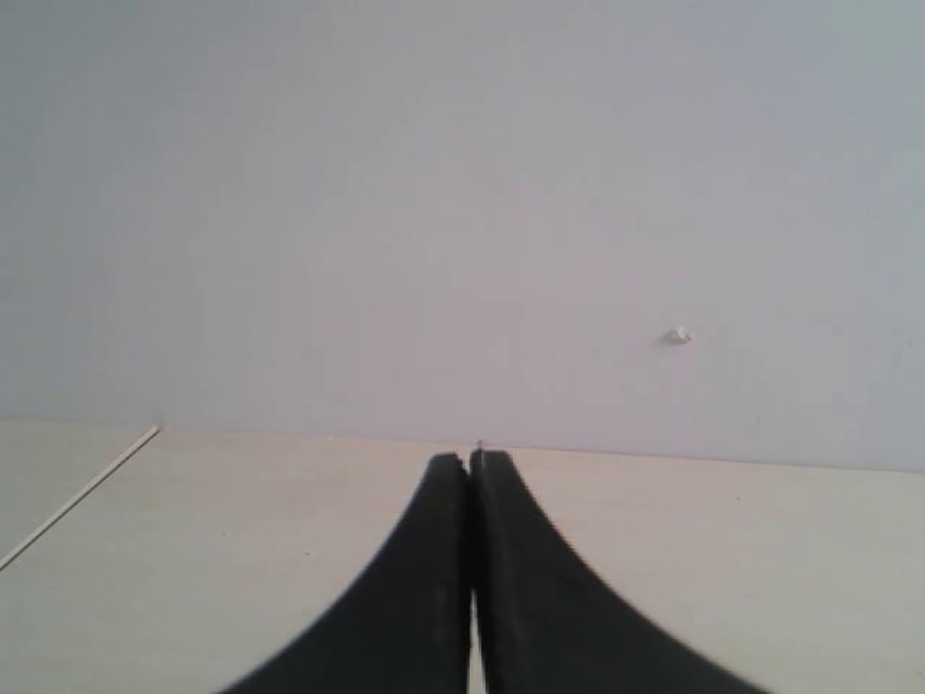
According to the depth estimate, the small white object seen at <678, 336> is sixty-seven centimetres from the camera.
